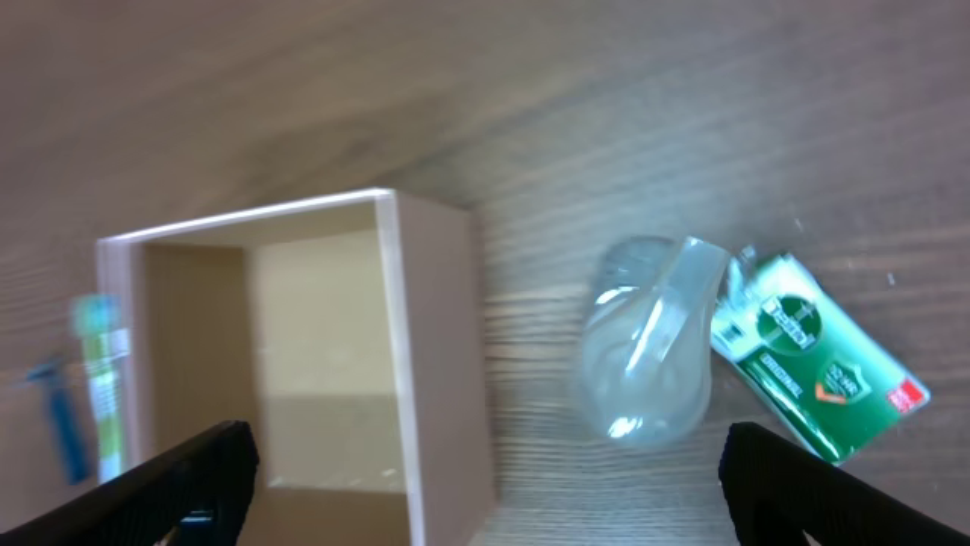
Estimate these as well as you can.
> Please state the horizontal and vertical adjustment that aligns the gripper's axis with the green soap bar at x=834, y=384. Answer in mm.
163 millimeters to the right, 70 millimeters down
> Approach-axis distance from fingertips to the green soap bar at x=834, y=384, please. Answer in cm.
11.2 centimeters
